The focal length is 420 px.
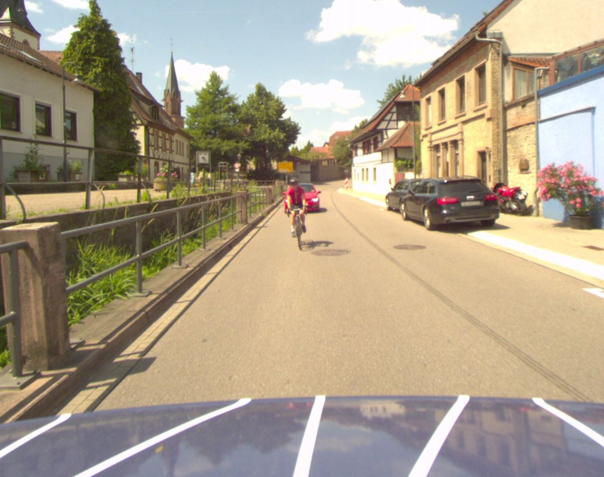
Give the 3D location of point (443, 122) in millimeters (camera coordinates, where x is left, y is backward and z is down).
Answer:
(-7159, -20446, -5811)

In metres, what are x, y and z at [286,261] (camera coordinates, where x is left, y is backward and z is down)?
(0.29, -8.88, 0.44)

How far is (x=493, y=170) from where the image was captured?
15.4m

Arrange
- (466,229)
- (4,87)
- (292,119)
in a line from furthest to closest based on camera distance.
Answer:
1. (292,119)
2. (4,87)
3. (466,229)

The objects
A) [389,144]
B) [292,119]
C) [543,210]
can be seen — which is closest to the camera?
[543,210]

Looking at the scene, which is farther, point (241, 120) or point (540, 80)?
point (241, 120)

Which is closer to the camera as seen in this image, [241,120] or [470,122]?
[470,122]

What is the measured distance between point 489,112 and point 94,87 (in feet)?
80.4

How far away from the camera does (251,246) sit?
36.5ft

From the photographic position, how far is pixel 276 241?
462 inches

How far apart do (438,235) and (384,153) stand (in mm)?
23359

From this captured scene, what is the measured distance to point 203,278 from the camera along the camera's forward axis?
25.1ft

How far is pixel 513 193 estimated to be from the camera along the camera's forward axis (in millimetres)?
13707

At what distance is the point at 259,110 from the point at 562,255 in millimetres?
56364

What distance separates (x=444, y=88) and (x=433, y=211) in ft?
38.9

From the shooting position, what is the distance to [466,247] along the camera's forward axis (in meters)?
9.47

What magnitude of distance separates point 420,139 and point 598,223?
50.1 feet

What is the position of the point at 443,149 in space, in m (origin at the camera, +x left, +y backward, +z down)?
(-7.36, -21.11, -4.56)

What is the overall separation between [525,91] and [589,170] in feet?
18.6

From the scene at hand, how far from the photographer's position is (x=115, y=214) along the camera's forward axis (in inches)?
312

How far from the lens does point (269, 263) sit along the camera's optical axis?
882cm

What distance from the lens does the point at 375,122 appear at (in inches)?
1354

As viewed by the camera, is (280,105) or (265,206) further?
(280,105)
